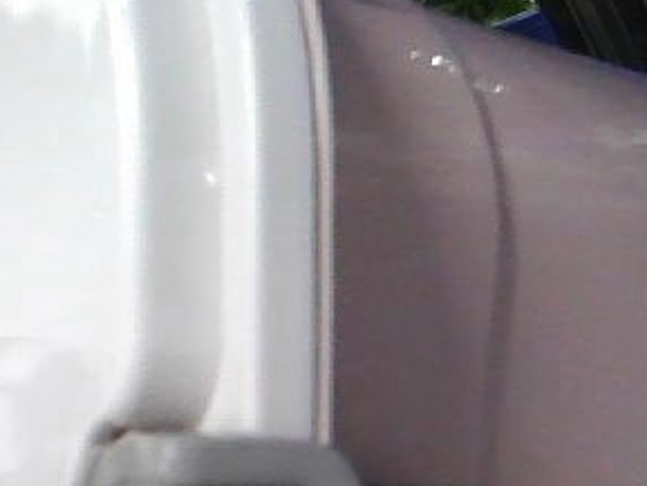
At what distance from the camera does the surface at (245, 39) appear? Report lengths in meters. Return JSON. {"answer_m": 0.112}
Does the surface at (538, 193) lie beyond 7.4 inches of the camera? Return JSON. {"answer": false}
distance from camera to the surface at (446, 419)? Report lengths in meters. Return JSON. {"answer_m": 0.138}
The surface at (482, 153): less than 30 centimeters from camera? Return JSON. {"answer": true}
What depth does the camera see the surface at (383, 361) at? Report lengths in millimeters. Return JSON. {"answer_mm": 132}
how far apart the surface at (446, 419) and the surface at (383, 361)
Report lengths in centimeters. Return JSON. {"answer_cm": 1.3}
